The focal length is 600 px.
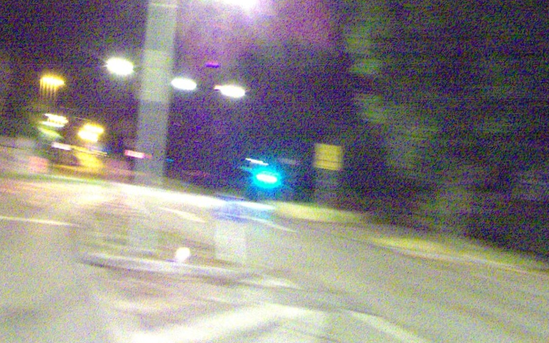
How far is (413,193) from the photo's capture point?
29471 mm

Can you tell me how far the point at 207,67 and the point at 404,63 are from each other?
64677 millimetres

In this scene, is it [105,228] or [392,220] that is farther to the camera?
[392,220]

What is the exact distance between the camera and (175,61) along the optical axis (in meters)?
77.4

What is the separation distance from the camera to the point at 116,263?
8250 mm

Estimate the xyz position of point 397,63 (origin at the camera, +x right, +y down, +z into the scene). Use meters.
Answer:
(3.20, -2.79, 16.71)

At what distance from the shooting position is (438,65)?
52.8 ft

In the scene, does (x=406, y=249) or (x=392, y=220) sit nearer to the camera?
(x=406, y=249)

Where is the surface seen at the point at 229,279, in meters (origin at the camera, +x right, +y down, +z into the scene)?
(-0.67, 1.49, 8.59)

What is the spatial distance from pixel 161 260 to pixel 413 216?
18649mm

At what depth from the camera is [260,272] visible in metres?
9.26

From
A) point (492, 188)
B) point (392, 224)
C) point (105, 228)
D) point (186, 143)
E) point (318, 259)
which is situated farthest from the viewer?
point (186, 143)

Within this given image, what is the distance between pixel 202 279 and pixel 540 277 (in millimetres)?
8692

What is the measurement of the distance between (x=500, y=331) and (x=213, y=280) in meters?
3.58

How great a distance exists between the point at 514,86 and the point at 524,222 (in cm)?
703

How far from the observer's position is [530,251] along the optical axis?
18526 mm

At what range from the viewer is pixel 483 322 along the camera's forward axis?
306 inches

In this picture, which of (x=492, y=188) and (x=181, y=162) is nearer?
(x=492, y=188)

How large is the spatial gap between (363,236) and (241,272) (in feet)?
32.4

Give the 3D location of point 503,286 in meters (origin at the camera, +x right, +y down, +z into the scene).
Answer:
(4.19, 2.08, 11.91)

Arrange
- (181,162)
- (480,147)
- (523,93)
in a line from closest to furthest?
(523,93) < (480,147) < (181,162)

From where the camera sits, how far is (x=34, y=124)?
4163 centimetres

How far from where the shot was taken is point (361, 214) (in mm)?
30201
